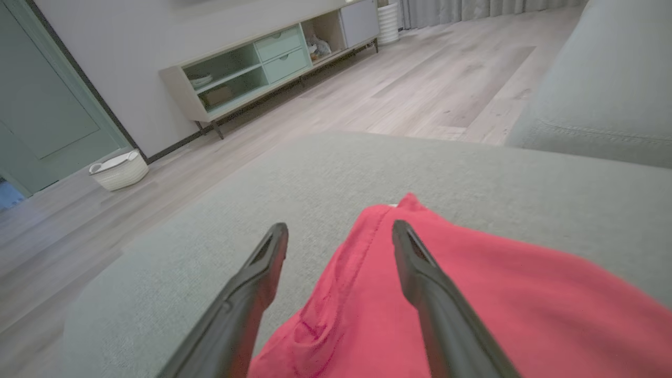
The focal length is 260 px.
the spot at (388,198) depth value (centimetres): 25.9
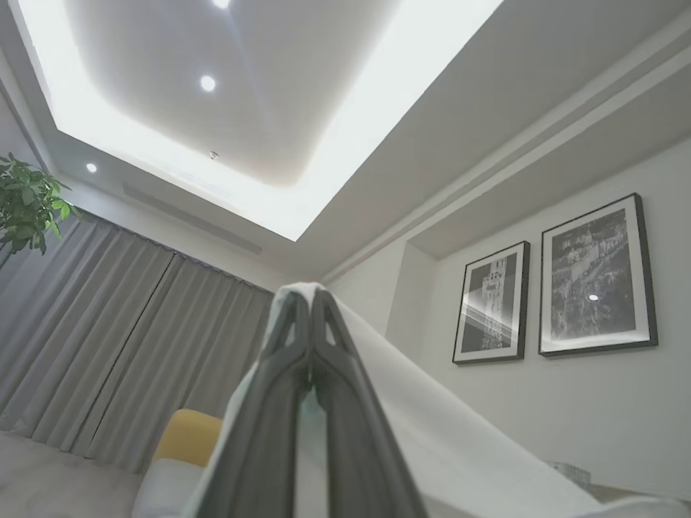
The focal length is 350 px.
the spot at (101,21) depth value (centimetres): 192.1
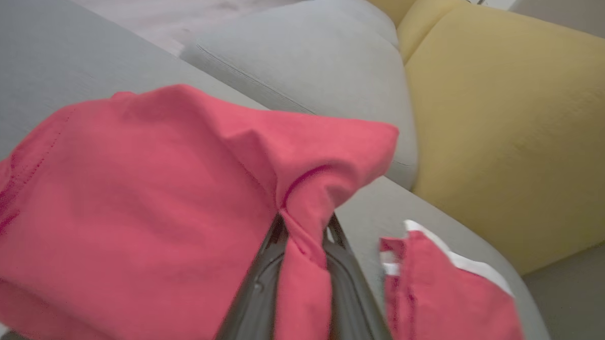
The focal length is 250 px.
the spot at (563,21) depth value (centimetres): 89.5
